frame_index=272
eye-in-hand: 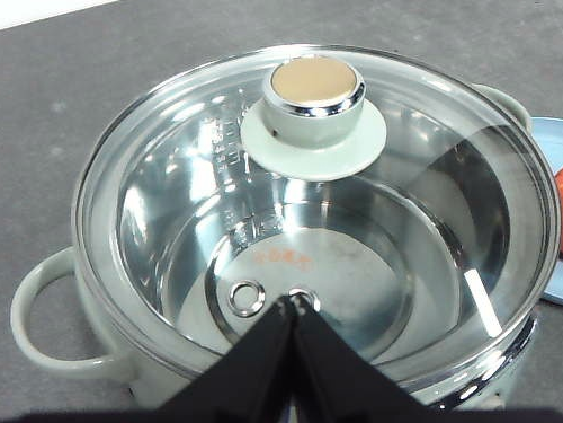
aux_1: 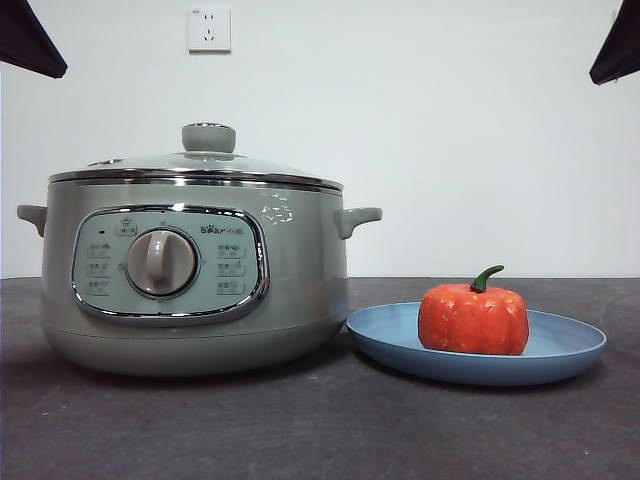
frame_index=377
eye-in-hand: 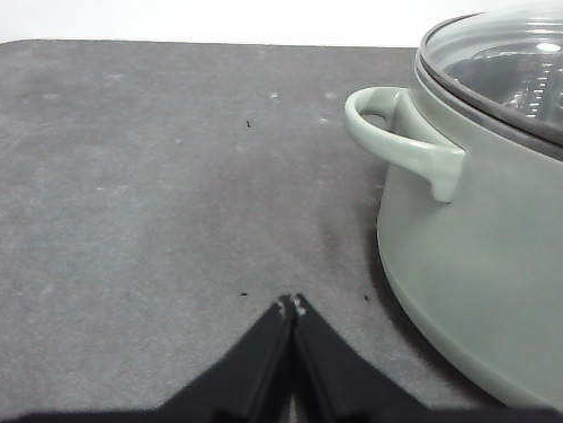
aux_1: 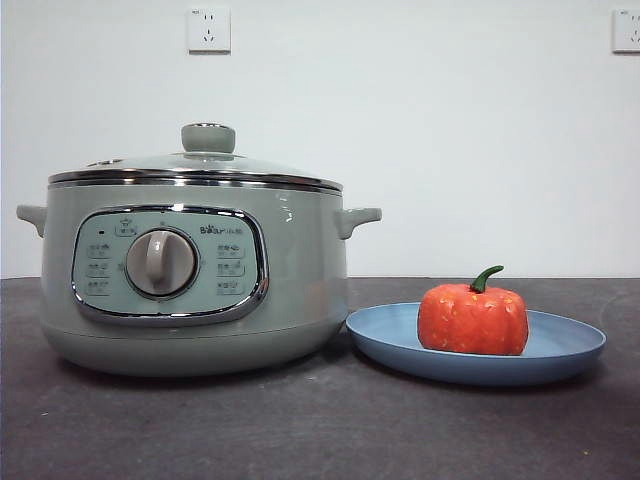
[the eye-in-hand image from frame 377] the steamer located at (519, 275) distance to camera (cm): 20
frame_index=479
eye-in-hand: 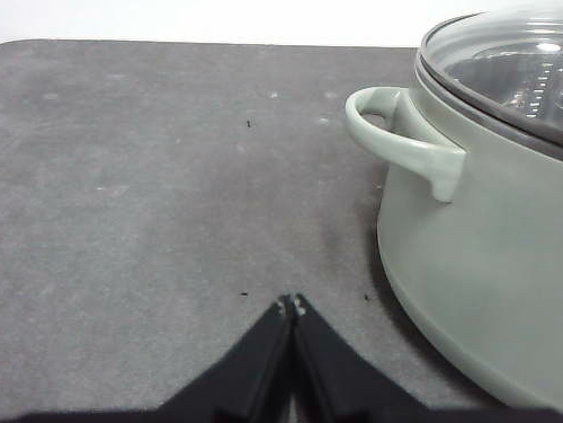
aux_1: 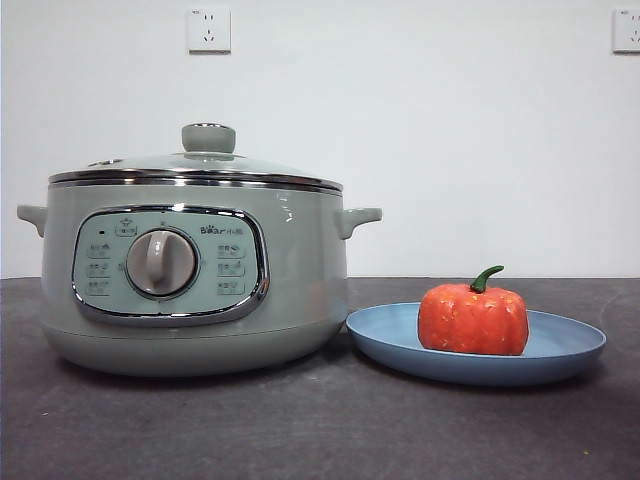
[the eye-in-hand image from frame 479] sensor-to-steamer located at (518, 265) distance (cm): 20
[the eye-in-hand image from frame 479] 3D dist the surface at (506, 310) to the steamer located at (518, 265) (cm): 2
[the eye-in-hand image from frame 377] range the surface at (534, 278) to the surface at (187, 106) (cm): 42
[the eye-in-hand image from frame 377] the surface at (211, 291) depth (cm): 31
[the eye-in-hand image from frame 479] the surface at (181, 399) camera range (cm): 8
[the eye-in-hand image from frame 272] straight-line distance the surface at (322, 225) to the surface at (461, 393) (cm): 21
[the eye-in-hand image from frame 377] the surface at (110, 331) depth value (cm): 28
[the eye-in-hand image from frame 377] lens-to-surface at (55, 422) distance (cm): 6
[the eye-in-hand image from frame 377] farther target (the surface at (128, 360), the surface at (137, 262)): surface at (137, 262)
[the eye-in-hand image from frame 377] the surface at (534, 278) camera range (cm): 19
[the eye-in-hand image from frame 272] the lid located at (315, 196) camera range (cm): 38
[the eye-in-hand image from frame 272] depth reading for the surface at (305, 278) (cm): 36
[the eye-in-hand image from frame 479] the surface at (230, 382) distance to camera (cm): 9
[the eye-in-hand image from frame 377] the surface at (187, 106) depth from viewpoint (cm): 54
